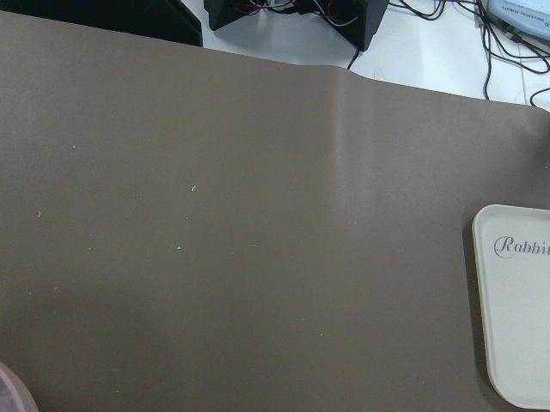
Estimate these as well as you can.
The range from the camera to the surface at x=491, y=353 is four hundred twenty-four millimetres.
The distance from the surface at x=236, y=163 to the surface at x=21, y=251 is two hundred forty-six millimetres.
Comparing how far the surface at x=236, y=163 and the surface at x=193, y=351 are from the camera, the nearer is the surface at x=193, y=351.
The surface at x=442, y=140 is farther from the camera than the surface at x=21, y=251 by one hundred five millimetres.
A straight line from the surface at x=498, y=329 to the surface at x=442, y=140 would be two hundred thirty-seven millimetres long.
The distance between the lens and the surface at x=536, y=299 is four hundred fifty-three millimetres.
